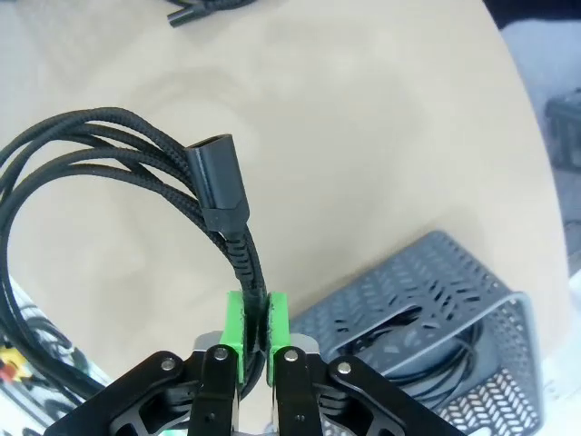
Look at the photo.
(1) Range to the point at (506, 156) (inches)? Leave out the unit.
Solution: 10.5
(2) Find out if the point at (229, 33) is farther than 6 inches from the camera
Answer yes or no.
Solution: Yes
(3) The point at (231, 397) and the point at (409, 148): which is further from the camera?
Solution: point at (409, 148)
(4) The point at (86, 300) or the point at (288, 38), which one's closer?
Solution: point at (288, 38)
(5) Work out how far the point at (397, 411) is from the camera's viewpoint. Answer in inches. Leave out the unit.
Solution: 3.1
